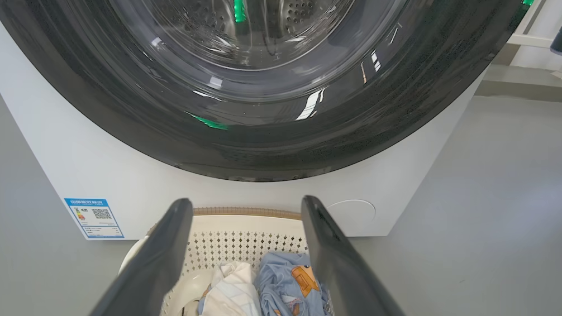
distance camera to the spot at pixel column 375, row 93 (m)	0.30
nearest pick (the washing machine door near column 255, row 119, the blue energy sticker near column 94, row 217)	washing machine door
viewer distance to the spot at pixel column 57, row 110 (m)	0.30
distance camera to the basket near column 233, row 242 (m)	0.45
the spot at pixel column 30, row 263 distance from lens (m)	0.43
